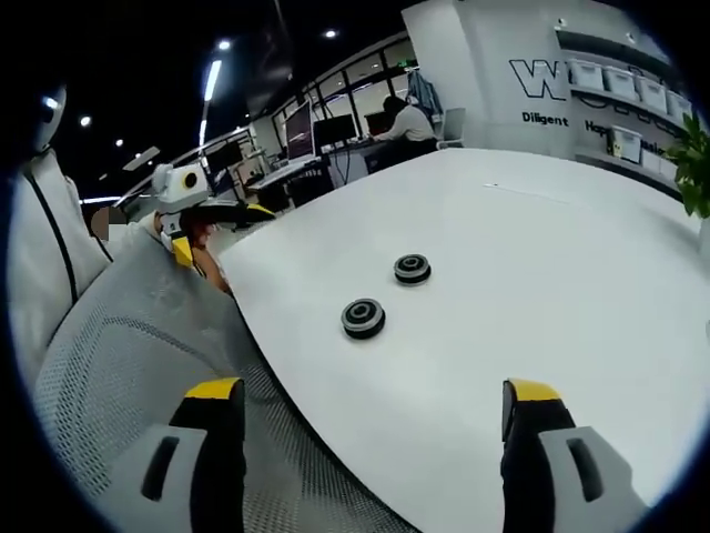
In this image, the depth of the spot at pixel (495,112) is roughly 168.5 cm.
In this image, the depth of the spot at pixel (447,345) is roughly 19.4 cm.
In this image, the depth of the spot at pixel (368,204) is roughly 54.4 cm.
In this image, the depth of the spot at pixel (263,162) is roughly 403.2 cm.
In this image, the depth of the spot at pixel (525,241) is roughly 28.4 cm.
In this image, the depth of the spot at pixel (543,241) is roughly 27.3 cm.
